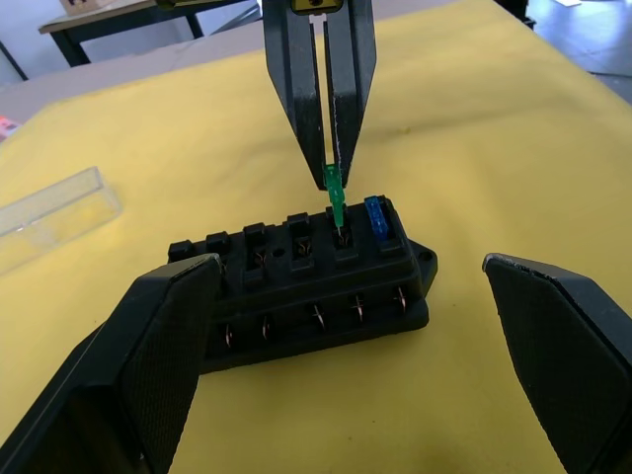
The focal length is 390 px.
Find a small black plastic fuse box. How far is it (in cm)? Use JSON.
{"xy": [308, 286], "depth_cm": 12.9}
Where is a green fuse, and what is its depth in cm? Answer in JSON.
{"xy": [332, 172], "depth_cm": 13.3}
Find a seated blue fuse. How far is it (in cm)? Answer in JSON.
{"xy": [378, 221], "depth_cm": 13.4}
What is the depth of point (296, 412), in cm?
12.5
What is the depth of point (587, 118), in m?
0.207
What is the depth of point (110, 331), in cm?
6.3
